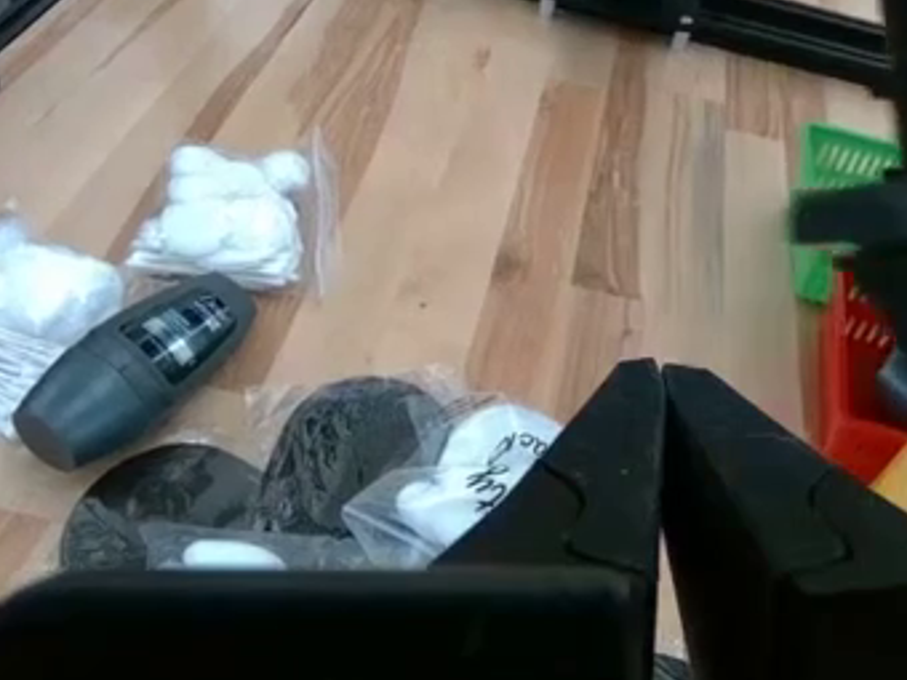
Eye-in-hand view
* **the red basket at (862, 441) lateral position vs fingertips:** 0.117 meters right
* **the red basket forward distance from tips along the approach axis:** 0.242 meters
